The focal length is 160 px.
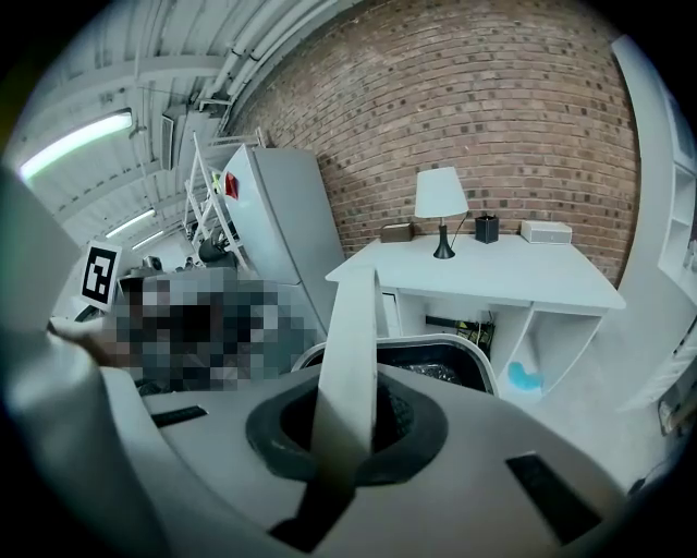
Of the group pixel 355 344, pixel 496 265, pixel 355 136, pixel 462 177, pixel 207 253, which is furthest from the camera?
pixel 207 253

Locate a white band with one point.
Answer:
[350,361]

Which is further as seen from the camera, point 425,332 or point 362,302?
point 425,332

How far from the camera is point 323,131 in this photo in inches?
36.78

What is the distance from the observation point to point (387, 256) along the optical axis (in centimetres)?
84.0

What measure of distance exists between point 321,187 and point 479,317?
1.48m

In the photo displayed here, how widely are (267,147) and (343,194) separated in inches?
38.01

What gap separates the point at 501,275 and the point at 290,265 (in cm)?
101.7

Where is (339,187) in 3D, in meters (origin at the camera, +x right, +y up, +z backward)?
(-0.097, 0.687, -1.136)

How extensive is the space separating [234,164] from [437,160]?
1137 millimetres

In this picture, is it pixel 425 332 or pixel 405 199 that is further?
pixel 425 332

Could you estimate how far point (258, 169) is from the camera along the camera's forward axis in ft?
2.29

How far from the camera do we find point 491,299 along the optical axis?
15.86 inches

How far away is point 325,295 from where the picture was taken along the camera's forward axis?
1203 mm

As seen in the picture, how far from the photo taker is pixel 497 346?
2.348 feet

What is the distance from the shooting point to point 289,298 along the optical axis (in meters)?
1.09

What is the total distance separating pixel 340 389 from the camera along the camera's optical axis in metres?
0.06

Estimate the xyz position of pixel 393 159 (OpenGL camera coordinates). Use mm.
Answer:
(252, 726, -849)
